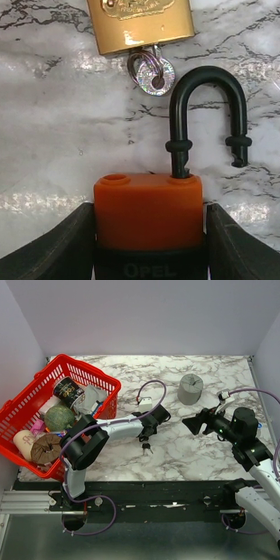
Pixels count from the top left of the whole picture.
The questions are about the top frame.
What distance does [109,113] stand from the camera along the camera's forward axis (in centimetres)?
14.8

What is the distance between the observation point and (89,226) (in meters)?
0.131

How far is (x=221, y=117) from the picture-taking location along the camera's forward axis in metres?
0.146

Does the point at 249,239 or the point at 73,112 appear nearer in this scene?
the point at 249,239

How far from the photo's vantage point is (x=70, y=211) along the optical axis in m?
0.155

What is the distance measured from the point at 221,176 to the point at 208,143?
0.016 meters

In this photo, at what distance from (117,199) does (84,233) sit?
1.8 centimetres

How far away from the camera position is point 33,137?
15.2 cm

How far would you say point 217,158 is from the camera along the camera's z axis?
14.8 cm

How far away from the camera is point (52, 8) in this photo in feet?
0.473

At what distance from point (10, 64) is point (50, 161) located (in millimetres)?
42

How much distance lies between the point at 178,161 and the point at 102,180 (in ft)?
0.101

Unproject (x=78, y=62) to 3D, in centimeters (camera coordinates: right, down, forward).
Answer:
(-2.4, -3.1, 14.6)

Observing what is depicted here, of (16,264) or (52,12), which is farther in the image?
(52,12)

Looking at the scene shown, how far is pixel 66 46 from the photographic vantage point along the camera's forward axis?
146 mm

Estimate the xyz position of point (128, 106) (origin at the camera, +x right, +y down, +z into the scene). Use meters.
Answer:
(-0.004, -0.014, 0.147)
